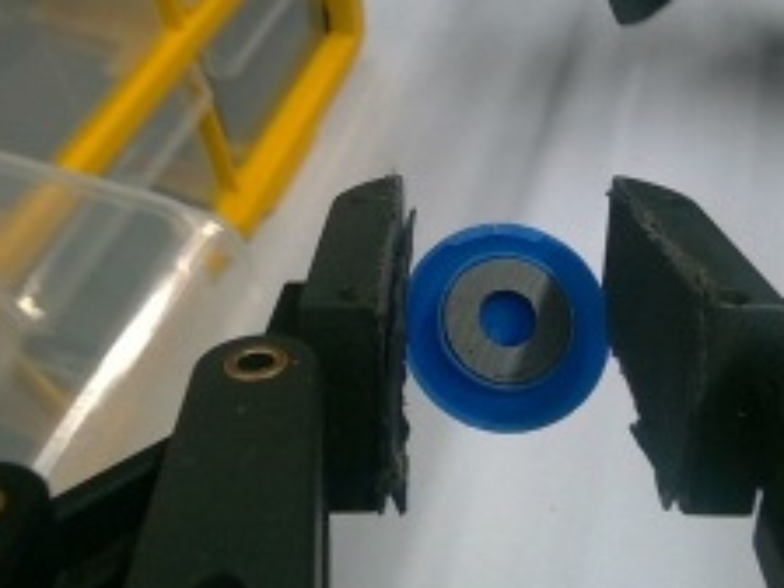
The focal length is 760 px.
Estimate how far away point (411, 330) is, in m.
0.087
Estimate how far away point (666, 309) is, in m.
0.081
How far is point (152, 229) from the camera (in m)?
0.137
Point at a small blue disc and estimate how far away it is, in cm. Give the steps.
Position in the image: (505, 320)
Edge pixels: (507, 225), (507, 432)
Apparent size = 432 - 225 = 207 px
Physical size: about 2.4 cm
Distance from the camera = focal length * physical size / apparent size = 760 * 2.4 / 207 = 8.8 cm
